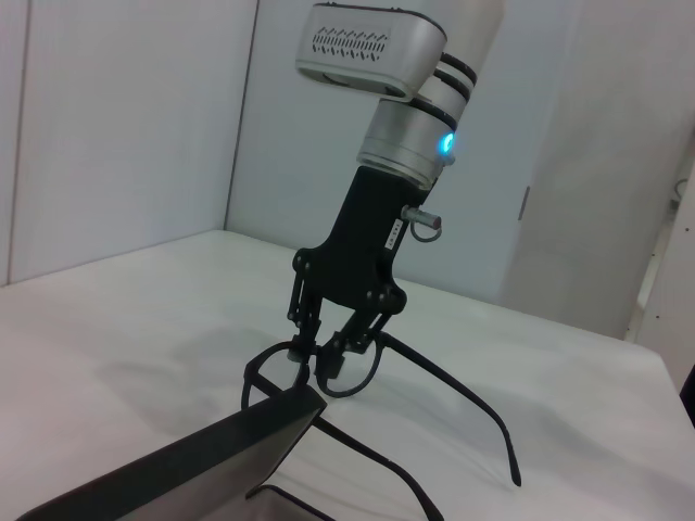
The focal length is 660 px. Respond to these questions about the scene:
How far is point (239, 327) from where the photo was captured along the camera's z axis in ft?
1.975

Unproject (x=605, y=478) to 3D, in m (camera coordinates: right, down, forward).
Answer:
(0.185, 0.149, 0.466)

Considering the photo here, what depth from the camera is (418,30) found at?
36.3 centimetres

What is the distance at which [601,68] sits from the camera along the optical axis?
1557 millimetres

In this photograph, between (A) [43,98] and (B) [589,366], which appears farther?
(B) [589,366]

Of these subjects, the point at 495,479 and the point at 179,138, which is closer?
the point at 495,479

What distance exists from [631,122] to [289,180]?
102.7 cm

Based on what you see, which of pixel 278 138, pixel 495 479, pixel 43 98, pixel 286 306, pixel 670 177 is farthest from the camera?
pixel 670 177

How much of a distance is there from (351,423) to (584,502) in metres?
0.160

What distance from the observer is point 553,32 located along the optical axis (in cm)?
78.1

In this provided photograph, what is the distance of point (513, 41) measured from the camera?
0.794 metres

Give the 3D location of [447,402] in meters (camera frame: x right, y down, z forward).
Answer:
(0.087, 0.112, 0.537)

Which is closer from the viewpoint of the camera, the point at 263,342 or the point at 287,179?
the point at 263,342

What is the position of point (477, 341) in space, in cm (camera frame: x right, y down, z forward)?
(14.3, 8.1, 69.6)

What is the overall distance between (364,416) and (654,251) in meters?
1.375

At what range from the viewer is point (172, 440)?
407mm

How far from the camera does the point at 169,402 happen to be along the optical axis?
1.476 ft

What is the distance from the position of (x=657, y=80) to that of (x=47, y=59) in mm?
1404

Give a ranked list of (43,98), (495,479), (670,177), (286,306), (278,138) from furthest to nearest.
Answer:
(670,177) > (278,138) > (286,306) > (43,98) > (495,479)

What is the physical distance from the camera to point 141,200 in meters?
0.733

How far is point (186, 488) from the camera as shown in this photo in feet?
0.869

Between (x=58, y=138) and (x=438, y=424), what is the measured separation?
1.329 ft

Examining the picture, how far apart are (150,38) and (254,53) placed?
232 millimetres
